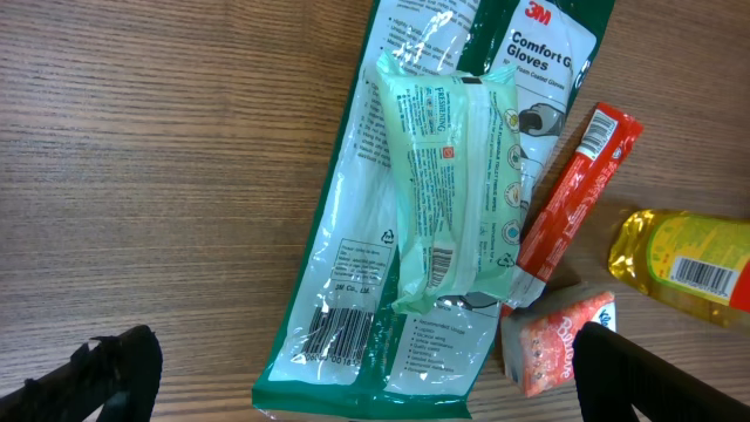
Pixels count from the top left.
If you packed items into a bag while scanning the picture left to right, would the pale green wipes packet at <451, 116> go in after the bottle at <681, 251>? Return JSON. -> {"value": "no"}
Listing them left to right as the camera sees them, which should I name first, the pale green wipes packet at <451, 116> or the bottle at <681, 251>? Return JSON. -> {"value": "the pale green wipes packet"}
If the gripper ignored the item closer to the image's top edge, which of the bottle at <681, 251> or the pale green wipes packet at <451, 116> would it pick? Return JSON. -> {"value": "the bottle"}
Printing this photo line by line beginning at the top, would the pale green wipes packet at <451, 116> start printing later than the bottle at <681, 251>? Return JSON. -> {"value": "no"}
